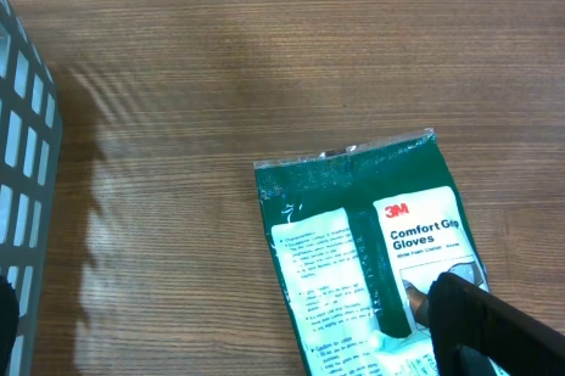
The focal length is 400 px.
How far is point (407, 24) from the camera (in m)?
0.318
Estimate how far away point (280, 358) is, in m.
0.252
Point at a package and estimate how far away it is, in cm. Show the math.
Location: (367, 225)
Edges: (279, 280), (473, 243)
Size in the image = √((473 − 279)² + (280 − 243)²) = 197 px
Real size ≈ 12.9 cm
Depth = focal length × real size ÷ size in the image = 400 × 12.9 ÷ 197 = 26.2 cm
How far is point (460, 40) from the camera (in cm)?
31.4
